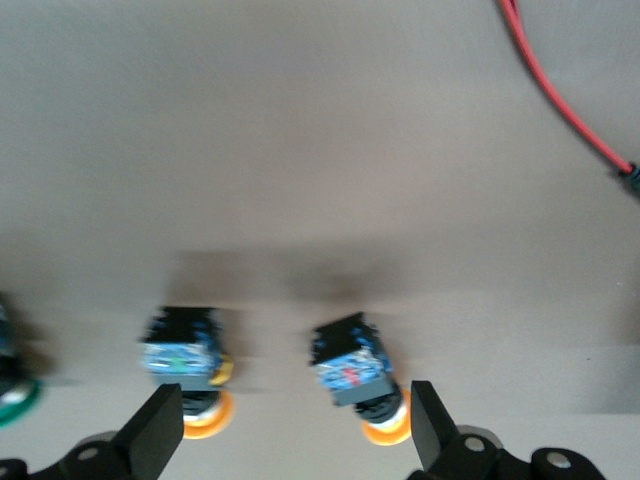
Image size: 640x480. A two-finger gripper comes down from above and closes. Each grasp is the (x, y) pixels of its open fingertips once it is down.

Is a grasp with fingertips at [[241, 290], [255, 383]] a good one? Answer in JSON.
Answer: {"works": false, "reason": "misses"}

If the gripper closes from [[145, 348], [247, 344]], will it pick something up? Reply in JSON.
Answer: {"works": true}

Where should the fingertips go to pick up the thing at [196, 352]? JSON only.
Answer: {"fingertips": [[128, 337], [264, 355]]}

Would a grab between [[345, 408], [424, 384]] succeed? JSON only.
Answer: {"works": true}

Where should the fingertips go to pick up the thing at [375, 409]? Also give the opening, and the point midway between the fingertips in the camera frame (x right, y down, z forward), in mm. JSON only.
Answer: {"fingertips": [[319, 390], [424, 355]], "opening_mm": 72, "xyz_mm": [29, 80, 240]}

